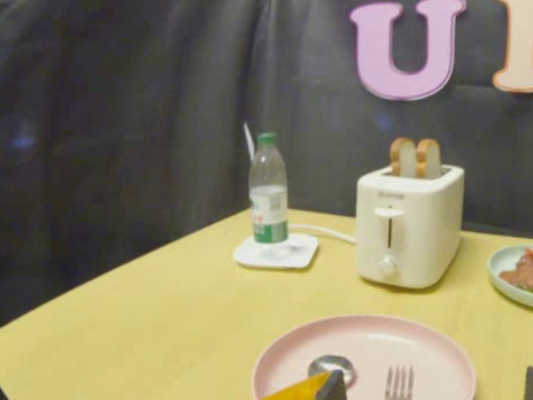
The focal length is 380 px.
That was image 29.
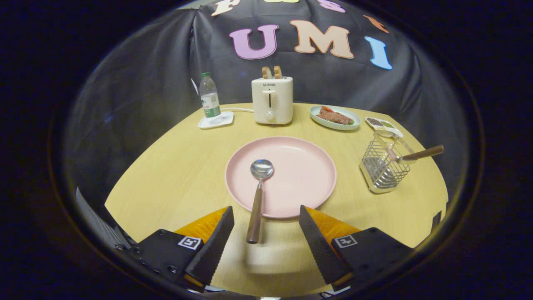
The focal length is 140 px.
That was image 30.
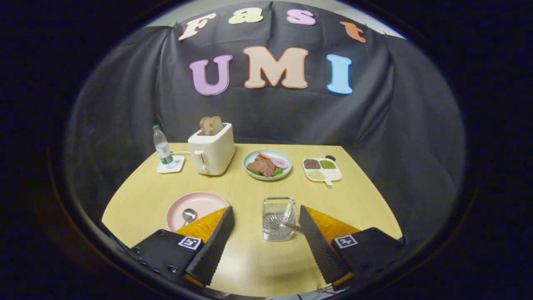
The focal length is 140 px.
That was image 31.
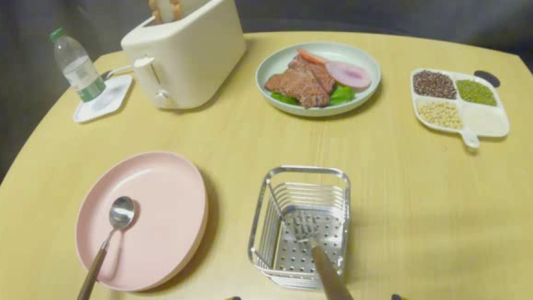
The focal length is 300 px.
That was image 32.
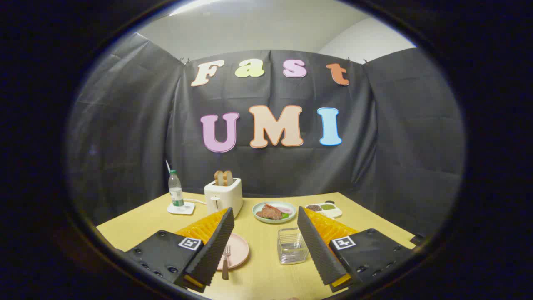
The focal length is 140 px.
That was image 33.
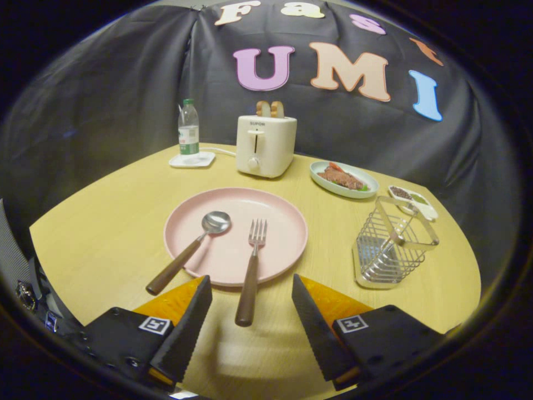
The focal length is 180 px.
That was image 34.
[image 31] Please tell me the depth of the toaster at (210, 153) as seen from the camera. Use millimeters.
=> Roughly 457 mm.
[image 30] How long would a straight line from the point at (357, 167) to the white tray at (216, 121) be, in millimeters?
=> Roughly 504 mm.
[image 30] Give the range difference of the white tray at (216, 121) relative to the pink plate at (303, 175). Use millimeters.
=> Roughly 224 mm.
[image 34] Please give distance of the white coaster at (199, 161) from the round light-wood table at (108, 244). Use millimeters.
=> Roughly 403 mm.
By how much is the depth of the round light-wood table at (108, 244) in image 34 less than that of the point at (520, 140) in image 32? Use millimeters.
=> 142 mm.
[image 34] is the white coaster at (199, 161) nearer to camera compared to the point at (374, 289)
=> No.
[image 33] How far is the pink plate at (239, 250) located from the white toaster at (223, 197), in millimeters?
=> Roughly 249 mm.
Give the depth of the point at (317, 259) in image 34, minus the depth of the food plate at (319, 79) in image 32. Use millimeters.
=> -212 mm.
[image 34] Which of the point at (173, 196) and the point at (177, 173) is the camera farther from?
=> The point at (177, 173).
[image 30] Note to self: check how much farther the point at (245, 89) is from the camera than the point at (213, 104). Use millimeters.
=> Roughly 317 mm.
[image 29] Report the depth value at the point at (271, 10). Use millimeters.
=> Roughly 950 mm.
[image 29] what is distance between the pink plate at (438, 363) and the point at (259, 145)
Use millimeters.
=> Roughly 464 mm.
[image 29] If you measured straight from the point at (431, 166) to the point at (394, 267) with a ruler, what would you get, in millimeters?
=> Roughly 197 mm.
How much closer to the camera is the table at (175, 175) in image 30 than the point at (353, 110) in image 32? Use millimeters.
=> 175 mm.
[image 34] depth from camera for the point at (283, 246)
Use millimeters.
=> Roughly 259 mm.
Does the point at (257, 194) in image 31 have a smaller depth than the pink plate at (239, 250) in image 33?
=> No.
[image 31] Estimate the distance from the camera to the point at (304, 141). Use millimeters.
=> Roughly 859 mm.
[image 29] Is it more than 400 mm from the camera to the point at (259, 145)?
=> Yes.
